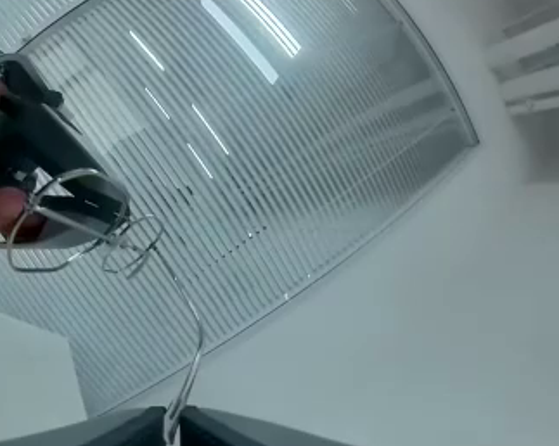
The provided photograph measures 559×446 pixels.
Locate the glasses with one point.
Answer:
[59,242]

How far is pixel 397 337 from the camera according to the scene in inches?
26.30

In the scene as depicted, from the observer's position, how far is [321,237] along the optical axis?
789 mm

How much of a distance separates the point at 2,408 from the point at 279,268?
69.9 centimetres

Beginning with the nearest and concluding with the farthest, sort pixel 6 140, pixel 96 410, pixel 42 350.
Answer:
pixel 6 140, pixel 42 350, pixel 96 410

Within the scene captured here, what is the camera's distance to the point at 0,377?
0.197m

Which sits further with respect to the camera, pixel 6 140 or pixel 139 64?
pixel 139 64

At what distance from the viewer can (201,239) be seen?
65.4 centimetres

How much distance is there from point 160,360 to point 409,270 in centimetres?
75.0

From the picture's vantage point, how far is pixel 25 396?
8.72 inches

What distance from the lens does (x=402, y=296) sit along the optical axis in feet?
2.402

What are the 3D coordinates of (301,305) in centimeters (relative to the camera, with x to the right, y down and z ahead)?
(6.8, 21.9, 71.8)

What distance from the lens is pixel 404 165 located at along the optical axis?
908 mm

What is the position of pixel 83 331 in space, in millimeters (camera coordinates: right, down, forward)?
(-498, 279, 511)

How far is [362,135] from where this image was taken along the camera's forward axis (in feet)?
2.762

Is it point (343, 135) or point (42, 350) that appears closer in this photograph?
point (42, 350)

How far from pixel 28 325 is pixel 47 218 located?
0.464 metres

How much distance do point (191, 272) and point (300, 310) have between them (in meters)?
0.313
